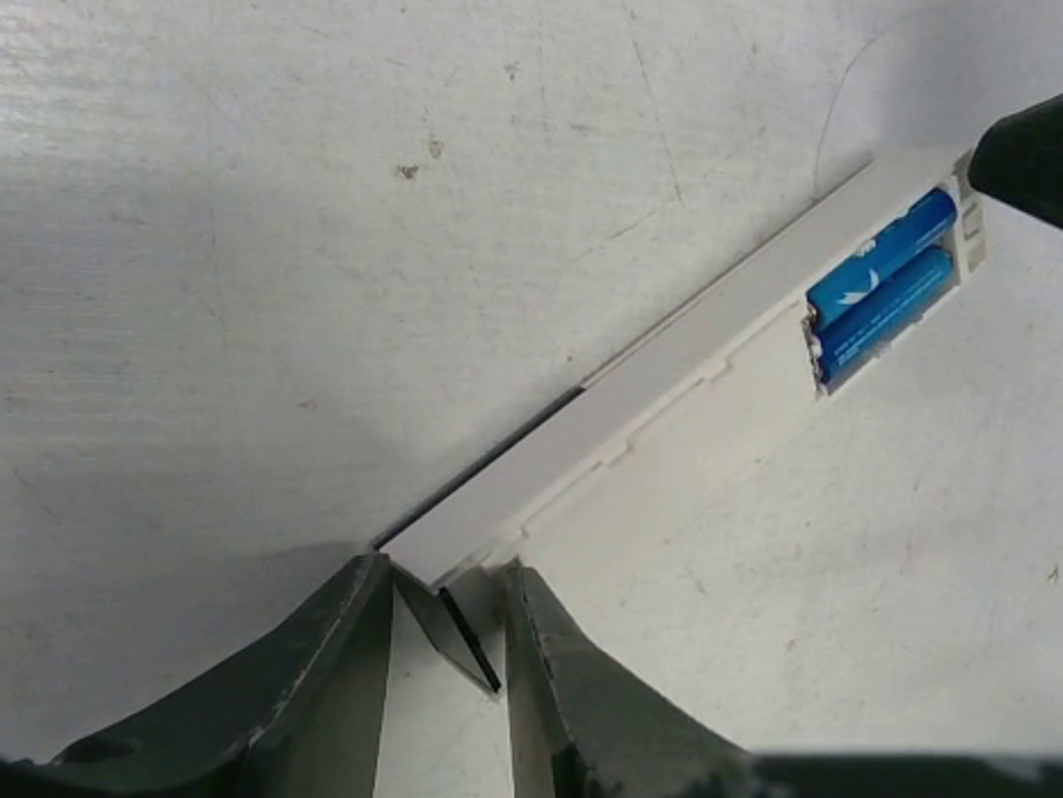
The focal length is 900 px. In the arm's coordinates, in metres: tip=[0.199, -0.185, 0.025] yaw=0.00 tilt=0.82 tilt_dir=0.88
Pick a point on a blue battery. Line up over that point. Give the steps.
Blue battery: at (926, 222)
Going straight down, the gripper lands at: (442, 582)
Gap right in the image ≈ 0.112 m
Gap up in the image ≈ 0.058 m
Image right, in the arm's axes = (cos(yaw), sin(yaw)) = (cos(0.00), sin(0.00)) = (1.000, 0.000)
Image up, in the arm's axes = (-sin(yaw), cos(yaw)) = (0.000, 1.000)
Move = gap right × image right + gap up × image up = 0.112 × (1.000, 0.000) + 0.058 × (0.000, 1.000) = (0.112, 0.058) m
Target = tip + move = (0.199, -0.185) + (0.112, 0.058) = (0.311, -0.127) m
Length of the move = √(0.112² + 0.058²) = 0.126 m
Lined up before moving (within 0.02 m)? 0.126 ≥ 0.02, so no
